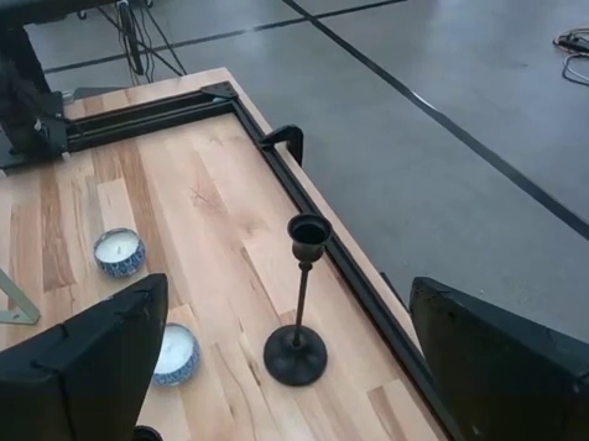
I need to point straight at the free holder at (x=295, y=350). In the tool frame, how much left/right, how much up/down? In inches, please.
right: 1.3 in and down: 8.5 in
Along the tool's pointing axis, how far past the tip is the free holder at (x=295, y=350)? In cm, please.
25.1 cm
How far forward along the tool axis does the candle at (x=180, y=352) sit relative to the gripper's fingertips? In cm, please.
24.3 cm
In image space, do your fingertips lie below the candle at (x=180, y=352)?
no
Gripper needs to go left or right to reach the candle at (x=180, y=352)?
left
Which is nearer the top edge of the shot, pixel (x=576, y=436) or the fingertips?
the fingertips
